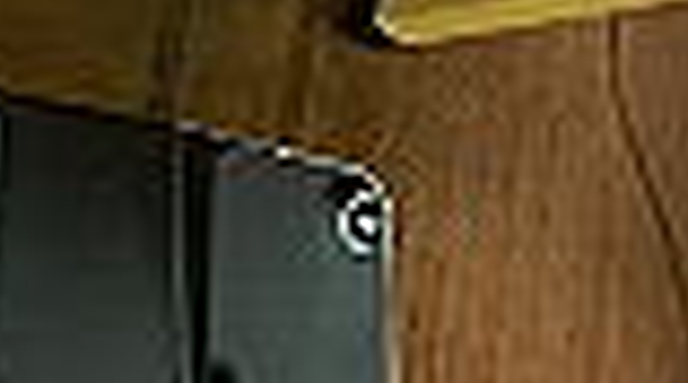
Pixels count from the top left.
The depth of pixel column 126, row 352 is six hundred ten millimetres.
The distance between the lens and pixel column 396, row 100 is one thousand two hundred fifty-one millimetres.
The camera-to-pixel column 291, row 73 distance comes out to one thousand ninety-one millimetres.
